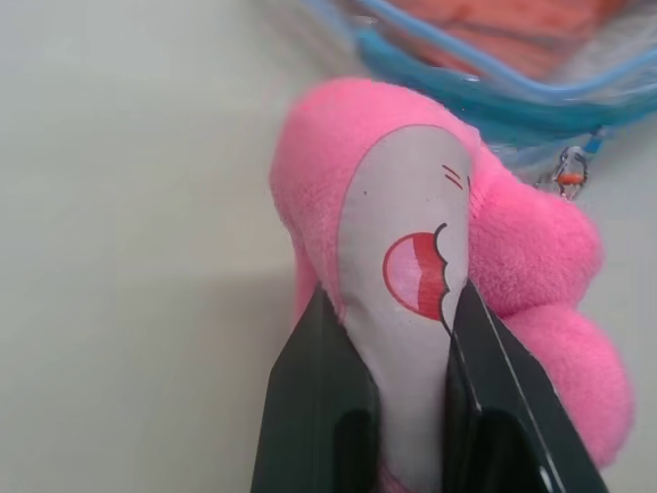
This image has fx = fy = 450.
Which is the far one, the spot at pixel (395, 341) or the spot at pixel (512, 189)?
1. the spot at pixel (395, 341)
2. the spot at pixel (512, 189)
2.
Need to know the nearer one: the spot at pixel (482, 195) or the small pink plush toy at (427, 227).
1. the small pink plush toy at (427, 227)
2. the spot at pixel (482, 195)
1.
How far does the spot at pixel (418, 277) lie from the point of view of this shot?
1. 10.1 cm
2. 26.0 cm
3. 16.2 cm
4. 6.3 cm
4.
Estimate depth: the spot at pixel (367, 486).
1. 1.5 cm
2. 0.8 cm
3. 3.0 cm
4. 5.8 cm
4.
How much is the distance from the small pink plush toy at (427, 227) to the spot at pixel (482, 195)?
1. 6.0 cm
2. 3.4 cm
2.
